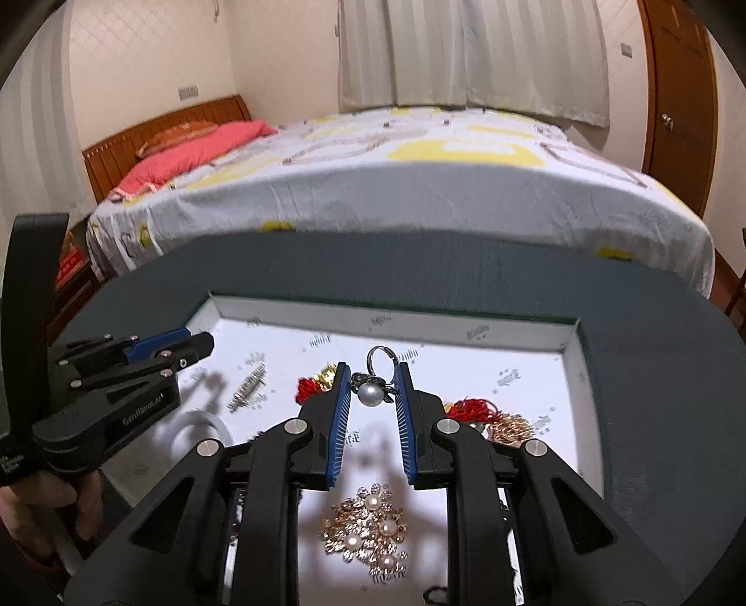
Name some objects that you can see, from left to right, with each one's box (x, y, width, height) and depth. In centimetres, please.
bed: [84, 97, 630, 199]; 33.9 cm
white box: [104, 296, 499, 310]; 18.1 cm
red pillow: [107, 121, 170, 79]; 84.4 cm
orange pillow: [137, 120, 81, 39]; 94.0 cm
silver hair clip: [228, 363, 38, 49]; 20.7 cm
red tassel jewelry: [295, 364, 41, 41]; 19.8 cm
gold chain jewelry: [488, 413, 46, 35]; 15.1 cm

